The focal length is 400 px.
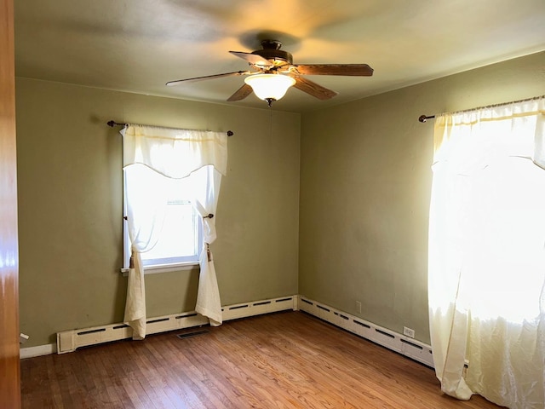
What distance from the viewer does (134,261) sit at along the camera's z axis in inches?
157

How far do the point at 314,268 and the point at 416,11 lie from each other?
3.33 metres

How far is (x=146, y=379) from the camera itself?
323cm

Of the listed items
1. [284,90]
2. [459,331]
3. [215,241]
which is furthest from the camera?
[215,241]

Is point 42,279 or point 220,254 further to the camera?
point 220,254

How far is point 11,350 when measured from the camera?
769mm

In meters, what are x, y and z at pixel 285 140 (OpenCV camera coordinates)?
(0.17, -0.80, 5.00)

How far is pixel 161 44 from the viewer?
263 centimetres

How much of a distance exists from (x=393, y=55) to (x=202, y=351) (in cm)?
305

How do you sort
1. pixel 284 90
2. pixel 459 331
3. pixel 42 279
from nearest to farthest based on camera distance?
pixel 284 90 < pixel 459 331 < pixel 42 279

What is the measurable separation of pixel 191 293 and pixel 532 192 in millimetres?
3359

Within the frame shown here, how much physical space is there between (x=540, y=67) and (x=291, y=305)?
363 centimetres

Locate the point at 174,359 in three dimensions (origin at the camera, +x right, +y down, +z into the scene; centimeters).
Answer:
(-89, 140, 363)

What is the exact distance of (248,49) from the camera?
107 inches

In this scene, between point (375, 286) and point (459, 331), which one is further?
point (375, 286)

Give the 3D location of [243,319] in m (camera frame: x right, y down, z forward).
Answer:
(-0.35, 1.36, 4.73)

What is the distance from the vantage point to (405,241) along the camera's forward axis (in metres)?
3.73

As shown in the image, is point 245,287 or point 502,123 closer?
point 502,123

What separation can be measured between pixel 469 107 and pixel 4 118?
10.7 feet

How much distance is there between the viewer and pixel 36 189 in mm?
3617

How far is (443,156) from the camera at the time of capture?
3201 millimetres

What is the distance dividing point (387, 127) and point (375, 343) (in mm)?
2155

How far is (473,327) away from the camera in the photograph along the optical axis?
301cm
